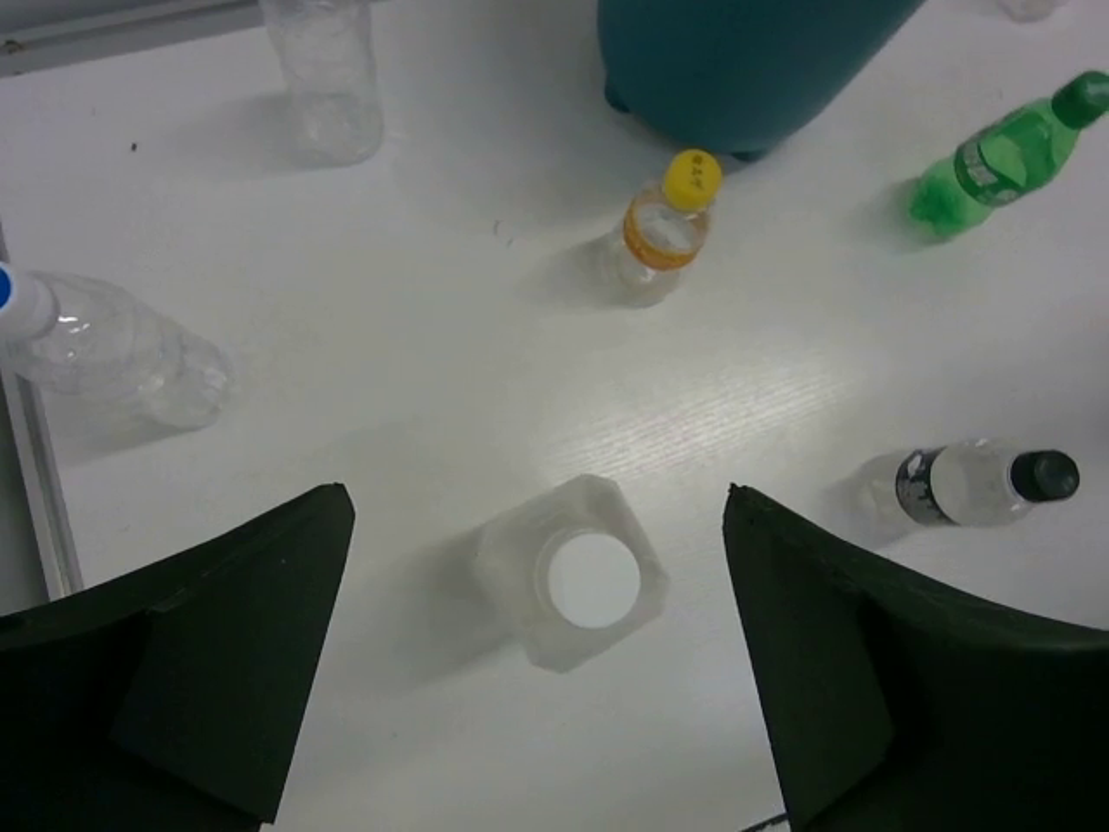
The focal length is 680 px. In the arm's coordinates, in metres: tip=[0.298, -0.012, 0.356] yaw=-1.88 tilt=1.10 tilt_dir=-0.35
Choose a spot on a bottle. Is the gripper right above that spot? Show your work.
Bottle: at (78, 337)
Going straight down, the gripper lands at: (516, 553)
Error right in the picture: about -0.212 m
Error up in the picture: about 0.097 m
Picture right, in the arm's axes = (cos(yaw), sin(yaw)) = (cos(-1.88), sin(-1.88)) = (-0.304, -0.953)
Picture up, in the arm's axes = (-sin(yaw), cos(yaw)) = (0.953, -0.304)
Move = error right * picture right + error up * picture up = -0.212 * (-0.304, -0.953) + 0.097 * (0.953, -0.304) = (0.157, 0.173) m
New position = tip + move = (0.298, -0.012) + (0.157, 0.173) = (0.455, 0.161) m
Length of the move = sqrt(0.157^2 + 0.173^2) = 0.234 m
Lined up (within 0.02 m)? 0.234 >= 0.02, so no
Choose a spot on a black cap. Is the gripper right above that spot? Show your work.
Black cap: at (1045, 475)
Going straight down, the gripper lands at: (516, 553)
Error right in the picture: about 0.294 m
Error up in the picture: about 0.035 m
Picture right, in the arm's axes = (cos(yaw), sin(yaw)) = (cos(-1.88), sin(-1.88)) = (-0.304, -0.953)
Picture up, in the arm's axes = (-sin(yaw), cos(yaw)) = (0.953, -0.304)
Move = error right * picture right + error up * picture up = 0.294 * (-0.304, -0.953) + 0.035 * (0.953, -0.304) = (-0.056, -0.291) m
New position = tip + move = (0.298, -0.012) + (-0.056, -0.291) = (0.242, -0.303) m
Length of the move = sqrt((-0.056)^2 + (-0.291)^2) = 0.296 m
Lined up (within 0.02 m)? 0.296 >= 0.02, so no
